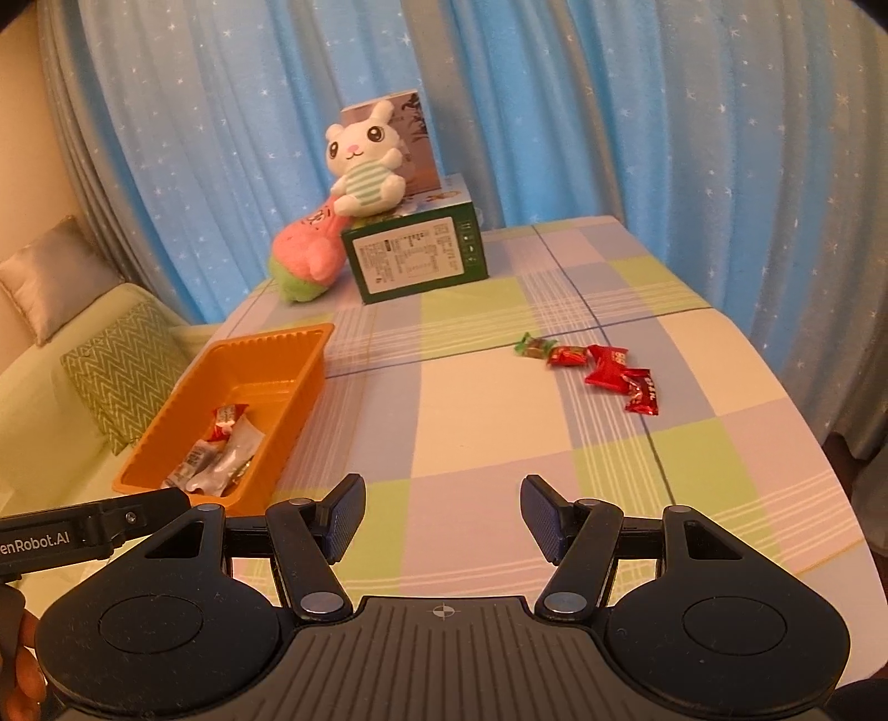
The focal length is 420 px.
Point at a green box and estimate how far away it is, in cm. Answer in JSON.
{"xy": [420, 246], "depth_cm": 60.4}
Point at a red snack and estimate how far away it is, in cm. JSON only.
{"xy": [609, 359], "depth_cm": 39.9}
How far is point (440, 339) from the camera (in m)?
0.536
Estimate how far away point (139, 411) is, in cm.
107.1
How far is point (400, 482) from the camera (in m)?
0.376
